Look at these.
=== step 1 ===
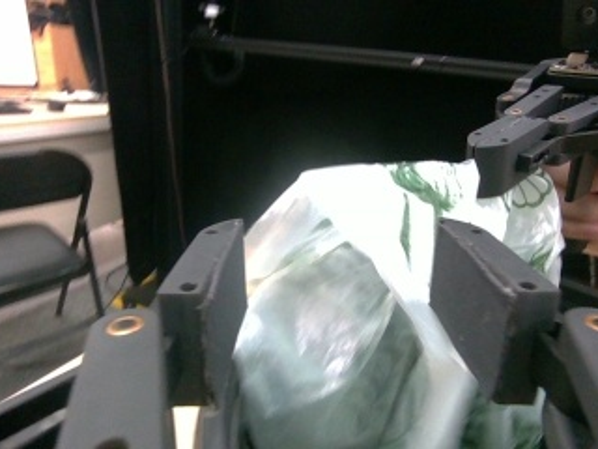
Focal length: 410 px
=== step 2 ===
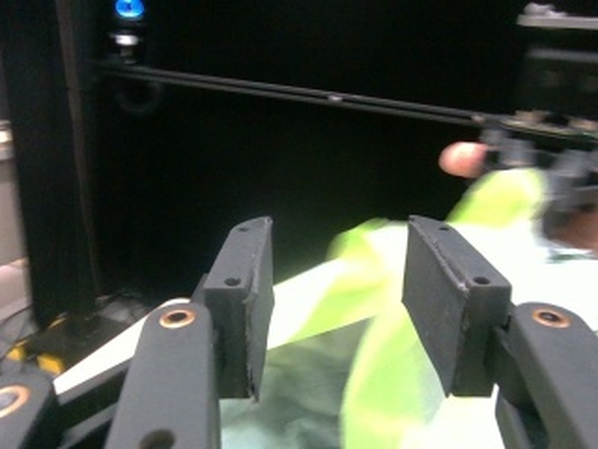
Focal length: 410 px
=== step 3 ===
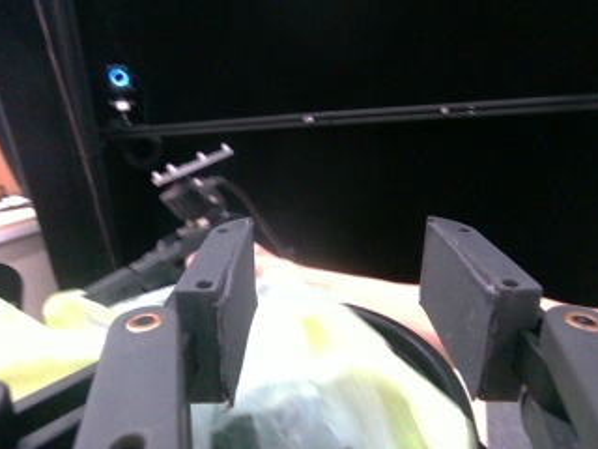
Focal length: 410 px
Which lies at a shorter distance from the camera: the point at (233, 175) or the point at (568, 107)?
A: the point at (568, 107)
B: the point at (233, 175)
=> A
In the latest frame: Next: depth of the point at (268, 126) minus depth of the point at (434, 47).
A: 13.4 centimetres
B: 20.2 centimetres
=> B
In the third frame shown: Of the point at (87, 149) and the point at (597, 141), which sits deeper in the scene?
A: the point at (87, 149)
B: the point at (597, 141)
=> A
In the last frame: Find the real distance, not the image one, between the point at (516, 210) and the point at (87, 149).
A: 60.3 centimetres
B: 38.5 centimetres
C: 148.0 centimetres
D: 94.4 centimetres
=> C
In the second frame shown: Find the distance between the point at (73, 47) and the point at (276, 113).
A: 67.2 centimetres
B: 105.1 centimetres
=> A
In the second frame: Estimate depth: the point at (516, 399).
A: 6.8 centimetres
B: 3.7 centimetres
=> A
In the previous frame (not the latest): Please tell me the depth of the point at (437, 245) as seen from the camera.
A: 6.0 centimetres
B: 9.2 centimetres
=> B
